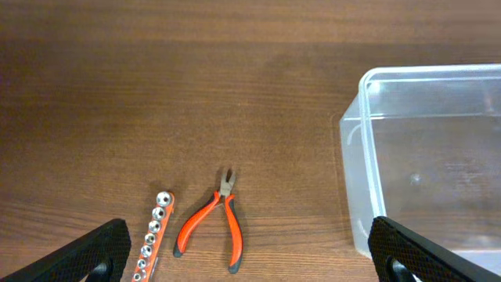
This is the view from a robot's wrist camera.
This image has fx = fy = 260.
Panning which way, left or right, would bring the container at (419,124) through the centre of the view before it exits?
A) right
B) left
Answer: A
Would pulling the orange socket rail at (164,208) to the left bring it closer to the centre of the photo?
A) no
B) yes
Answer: A
